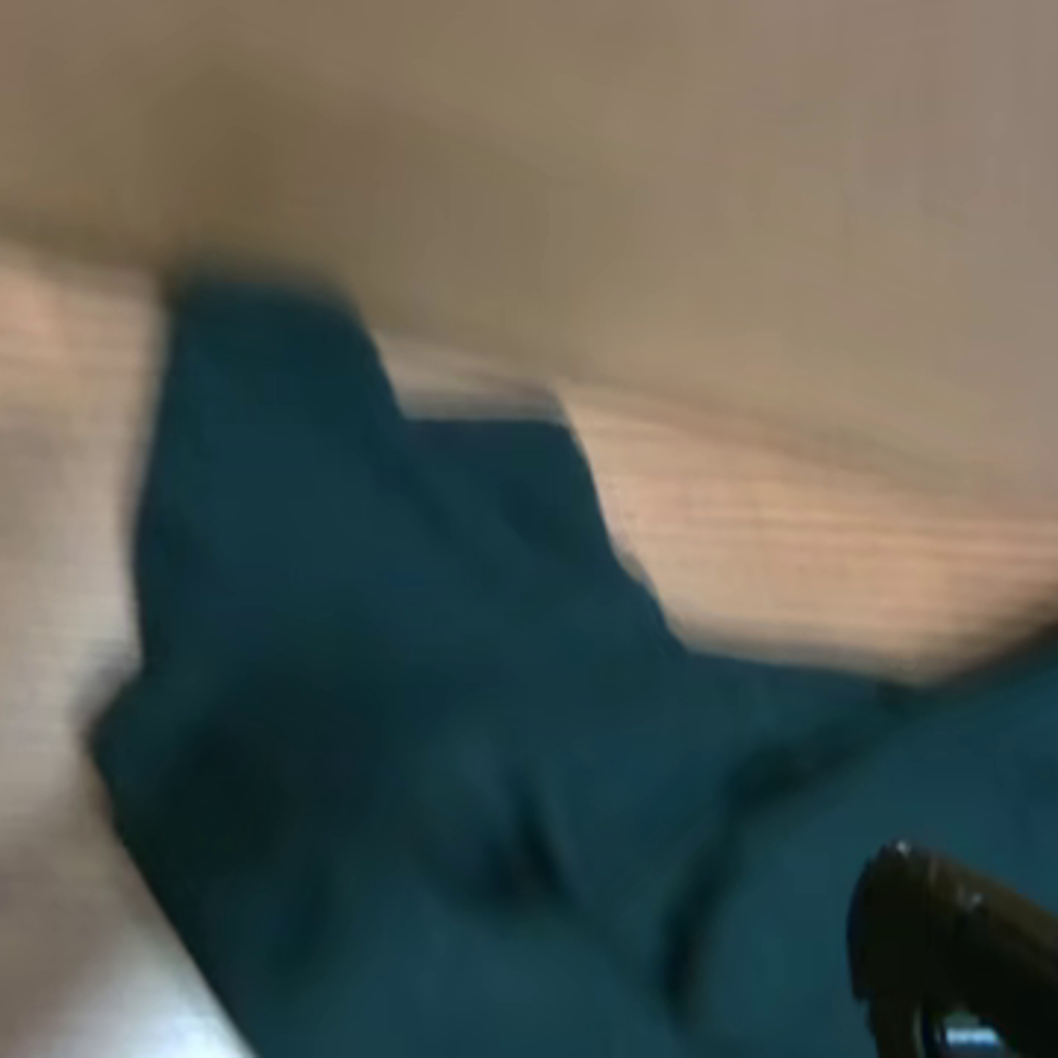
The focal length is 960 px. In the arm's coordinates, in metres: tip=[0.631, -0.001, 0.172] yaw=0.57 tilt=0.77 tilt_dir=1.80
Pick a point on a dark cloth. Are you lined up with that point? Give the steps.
Dark cloth: at (506, 824)
Spot straight below the gripper: (199, 816)
Offset right in the picture ≈ 0.089 m
Offset up in the picture ≈ -0.002 m
Picture right, in the arm's axes = (cos(yaw), sin(yaw)) = (cos(0.57), sin(0.57)) = (0.842, 0.540)
Picture up, in the arm's axes = (-sin(yaw), cos(yaw)) = (-0.540, 0.842)
Move = offset right × picture right + offset up × picture up = 0.089 × (0.842, 0.540) + (-0.002) × (-0.540, 0.842) = (0.076, 0.046) m
Target = tip + move = (0.631, -0.001) + (0.076, 0.046) = (0.707, 0.045) m
Length of the move = √(0.076² + 0.046²) = 0.089 m
Lined up (within 0.02 m)? 0.089 ≥ 0.02, so no
